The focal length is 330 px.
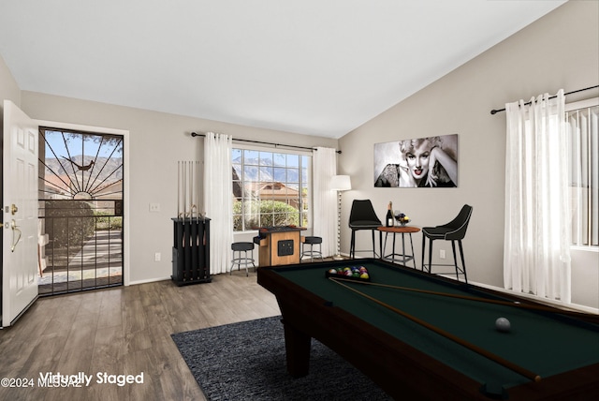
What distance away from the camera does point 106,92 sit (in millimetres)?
4141

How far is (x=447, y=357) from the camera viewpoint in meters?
1.10

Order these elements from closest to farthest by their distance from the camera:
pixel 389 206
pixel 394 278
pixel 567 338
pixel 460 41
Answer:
pixel 567 338 → pixel 394 278 → pixel 460 41 → pixel 389 206

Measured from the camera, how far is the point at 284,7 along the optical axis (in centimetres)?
312

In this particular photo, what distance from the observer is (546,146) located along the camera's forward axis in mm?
3705

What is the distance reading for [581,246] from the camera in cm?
354

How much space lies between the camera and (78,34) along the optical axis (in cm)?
312

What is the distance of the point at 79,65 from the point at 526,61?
5.04m

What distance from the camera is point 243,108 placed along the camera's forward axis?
196 inches

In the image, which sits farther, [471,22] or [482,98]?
[482,98]

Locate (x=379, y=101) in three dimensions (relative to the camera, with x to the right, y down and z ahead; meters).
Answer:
(1.27, -1.57, 5.32)

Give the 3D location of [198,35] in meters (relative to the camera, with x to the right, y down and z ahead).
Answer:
(-1.00, -1.64, 3.31)

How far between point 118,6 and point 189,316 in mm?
2888

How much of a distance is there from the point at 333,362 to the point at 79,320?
2529 millimetres

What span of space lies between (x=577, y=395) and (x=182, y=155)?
16.2 ft

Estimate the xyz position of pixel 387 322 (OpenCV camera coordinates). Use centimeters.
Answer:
(37, 52, 141)

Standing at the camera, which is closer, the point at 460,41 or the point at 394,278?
the point at 394,278

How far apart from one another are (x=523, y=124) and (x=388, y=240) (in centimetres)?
258

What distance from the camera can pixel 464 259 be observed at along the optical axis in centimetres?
460

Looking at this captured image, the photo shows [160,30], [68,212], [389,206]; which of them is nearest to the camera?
[160,30]

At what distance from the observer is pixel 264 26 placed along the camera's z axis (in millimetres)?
3338

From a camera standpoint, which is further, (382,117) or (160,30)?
(382,117)

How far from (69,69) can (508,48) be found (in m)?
5.10
